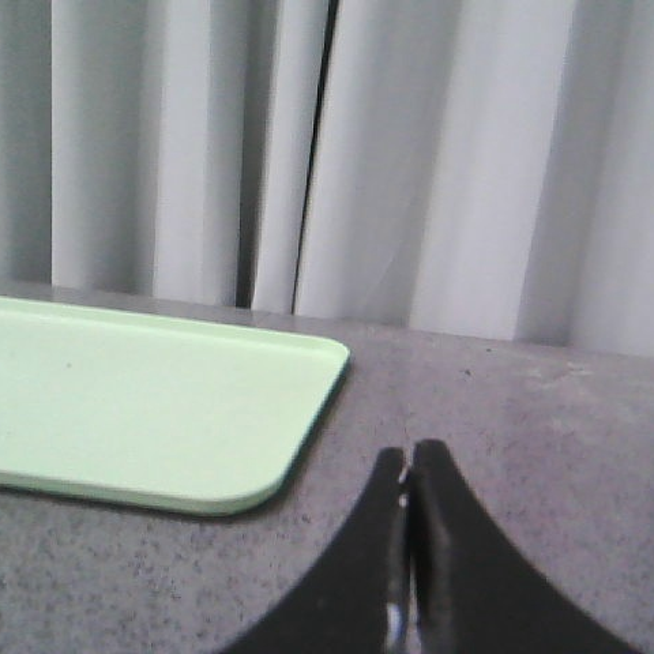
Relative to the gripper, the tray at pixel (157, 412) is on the left.
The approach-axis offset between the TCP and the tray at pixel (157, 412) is 0.285 meters.
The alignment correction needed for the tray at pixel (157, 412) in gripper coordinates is 0.165 meters to the left and 0.142 meters down.
